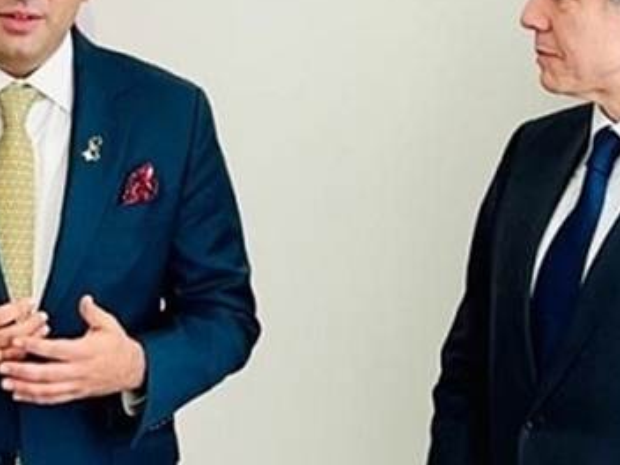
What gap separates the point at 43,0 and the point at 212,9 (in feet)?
2.66

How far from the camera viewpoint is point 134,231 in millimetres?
1941

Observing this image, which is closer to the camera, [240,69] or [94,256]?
[94,256]

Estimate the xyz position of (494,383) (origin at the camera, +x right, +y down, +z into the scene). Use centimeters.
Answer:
(20, 17, 189)

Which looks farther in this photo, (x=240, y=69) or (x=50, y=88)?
(x=240, y=69)

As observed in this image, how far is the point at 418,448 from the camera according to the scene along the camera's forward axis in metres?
2.71

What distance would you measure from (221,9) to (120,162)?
31.7 inches

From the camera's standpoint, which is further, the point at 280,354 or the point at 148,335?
the point at 280,354

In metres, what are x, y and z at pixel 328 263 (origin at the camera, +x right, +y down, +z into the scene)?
(0.03, 0.05, 2.70)

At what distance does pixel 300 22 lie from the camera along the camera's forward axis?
2.67 meters

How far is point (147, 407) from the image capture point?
73.8 inches

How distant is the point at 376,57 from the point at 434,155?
0.18 m

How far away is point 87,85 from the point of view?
196cm

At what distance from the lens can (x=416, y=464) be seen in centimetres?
272

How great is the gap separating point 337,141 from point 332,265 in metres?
0.20

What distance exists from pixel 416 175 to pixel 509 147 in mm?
654

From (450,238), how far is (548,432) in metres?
0.88

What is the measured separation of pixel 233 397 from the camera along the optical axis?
2.77 m

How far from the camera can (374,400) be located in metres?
2.72

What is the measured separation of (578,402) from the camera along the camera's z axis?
1.79m

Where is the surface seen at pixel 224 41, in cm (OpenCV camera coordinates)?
(-13, -30, 269)
